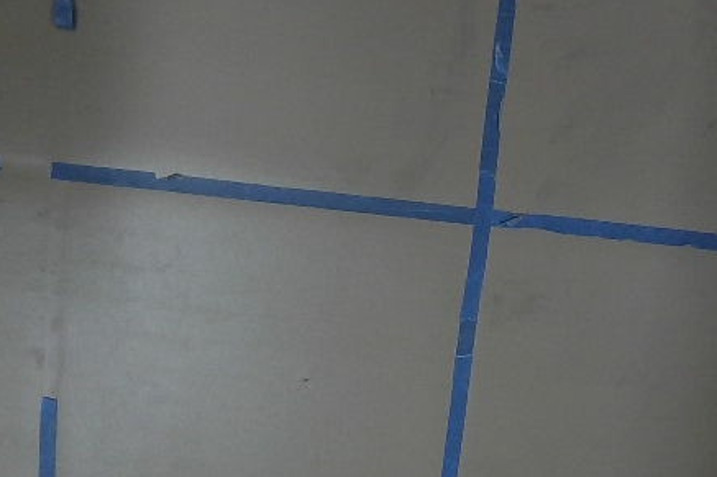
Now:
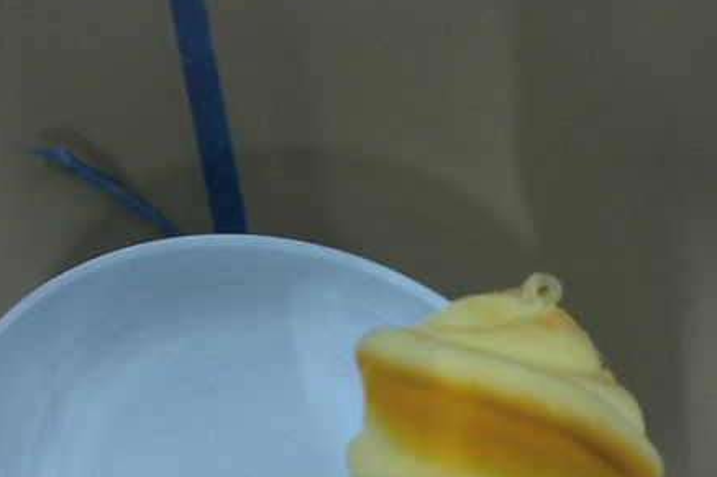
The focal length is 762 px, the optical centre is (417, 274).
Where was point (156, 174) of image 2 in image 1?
out of view
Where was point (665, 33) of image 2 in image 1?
out of view
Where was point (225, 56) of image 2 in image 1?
out of view
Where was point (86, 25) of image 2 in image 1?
out of view
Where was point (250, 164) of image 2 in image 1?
out of view
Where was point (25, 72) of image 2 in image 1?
out of view
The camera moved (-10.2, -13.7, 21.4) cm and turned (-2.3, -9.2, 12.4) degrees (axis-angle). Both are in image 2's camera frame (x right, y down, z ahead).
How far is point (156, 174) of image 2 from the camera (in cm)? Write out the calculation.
Same point in image 1: out of view, so can't triangulate
Estimated depth ~ 22.0 cm
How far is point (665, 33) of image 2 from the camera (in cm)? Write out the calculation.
Same point in image 1: out of view, so can't triangulate
Estimated depth ~ 19.7 cm
